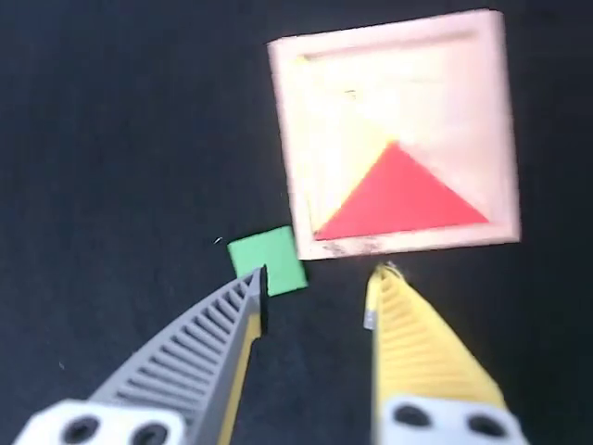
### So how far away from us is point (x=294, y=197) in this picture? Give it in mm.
Looks like 236 millimeters.

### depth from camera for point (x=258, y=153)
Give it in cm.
23.6 centimeters, roughly.

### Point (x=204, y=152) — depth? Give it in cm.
It's 23.7 centimeters away.

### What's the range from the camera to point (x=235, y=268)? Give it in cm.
24.0 centimeters from the camera.

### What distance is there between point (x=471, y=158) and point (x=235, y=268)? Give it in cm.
approx 14.4 centimeters

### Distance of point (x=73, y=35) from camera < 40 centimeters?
Yes

